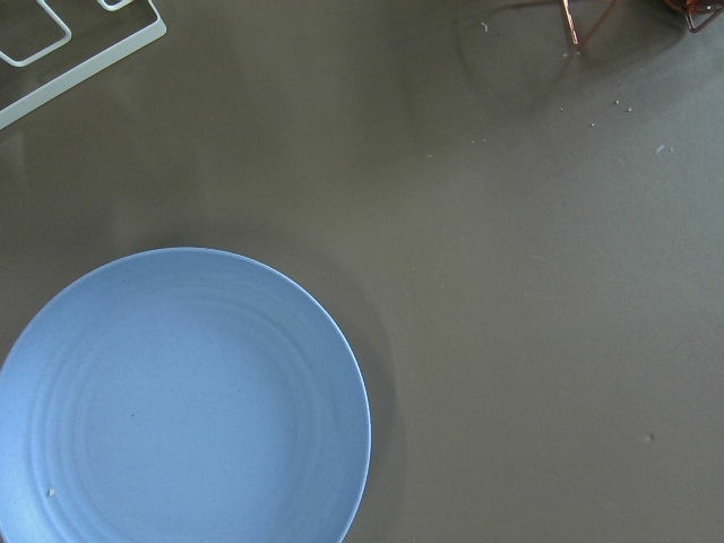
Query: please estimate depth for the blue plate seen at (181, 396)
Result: From the lens, the blue plate seen at (181, 396) is about 33.6 cm away.
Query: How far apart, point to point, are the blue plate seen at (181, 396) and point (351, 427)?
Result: A straight line from the blue plate seen at (181, 396) to point (351, 427) would be 11.0 cm long.
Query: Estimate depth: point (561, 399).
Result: The picture puts point (561, 399) at a depth of 34.5 cm.
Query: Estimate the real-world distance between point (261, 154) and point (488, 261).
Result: Point (261, 154) and point (488, 261) are 17.1 cm apart.
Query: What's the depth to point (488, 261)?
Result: From where the picture was taken, point (488, 261) is about 35.6 cm away.
